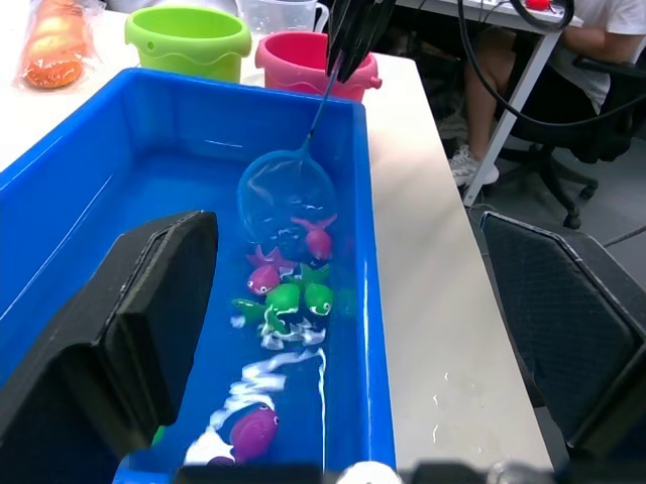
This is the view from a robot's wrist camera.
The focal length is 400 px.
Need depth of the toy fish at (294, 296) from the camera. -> 0.235 m
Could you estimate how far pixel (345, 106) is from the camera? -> 0.313 m
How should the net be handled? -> Hold it by its thin handle and move it slowly through the water to avoid splashing.
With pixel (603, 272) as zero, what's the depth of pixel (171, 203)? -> 0.244 m
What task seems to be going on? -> The robot seems to be scooping toy fish out of a water-filled blue bin with a small net.
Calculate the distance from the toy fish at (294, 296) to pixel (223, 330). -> 0.044 m
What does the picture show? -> A blue bin of water holds colorful toy fish and a small net, with a green and a pink bucket behind it on a white table and a person seated in the background.
